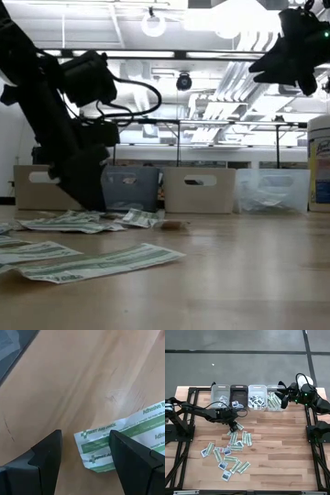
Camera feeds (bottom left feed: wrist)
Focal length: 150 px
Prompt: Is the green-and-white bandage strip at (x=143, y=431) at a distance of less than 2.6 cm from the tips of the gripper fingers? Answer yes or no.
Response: No.

